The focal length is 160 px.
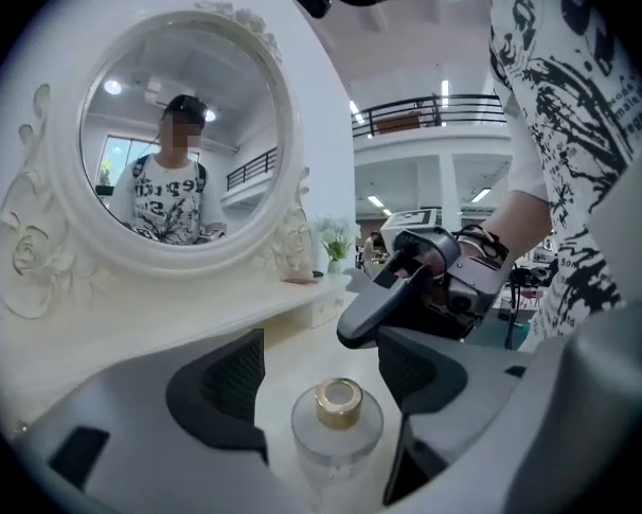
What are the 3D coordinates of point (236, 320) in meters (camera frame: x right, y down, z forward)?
(-0.111, 0.084, 0.190)

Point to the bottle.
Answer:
(338, 426)

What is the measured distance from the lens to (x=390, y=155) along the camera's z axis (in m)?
2.305

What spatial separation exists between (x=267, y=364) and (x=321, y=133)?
2.398ft

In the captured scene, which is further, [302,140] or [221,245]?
[302,140]

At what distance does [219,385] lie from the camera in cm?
5.1

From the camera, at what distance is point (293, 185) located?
39.9cm

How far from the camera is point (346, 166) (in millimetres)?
810

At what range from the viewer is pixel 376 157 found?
7.968 feet

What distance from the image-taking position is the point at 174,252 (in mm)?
186

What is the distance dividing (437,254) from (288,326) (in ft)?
1.068

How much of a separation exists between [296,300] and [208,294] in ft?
0.519

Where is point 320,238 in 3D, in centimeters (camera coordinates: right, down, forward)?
(-0.2, -5.9, 52.2)

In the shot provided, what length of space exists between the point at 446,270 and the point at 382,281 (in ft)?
0.184

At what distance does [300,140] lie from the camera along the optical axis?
0.389m

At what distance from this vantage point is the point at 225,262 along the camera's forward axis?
10.29 inches

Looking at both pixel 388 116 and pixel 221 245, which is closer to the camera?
pixel 221 245

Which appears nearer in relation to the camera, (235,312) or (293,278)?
(235,312)
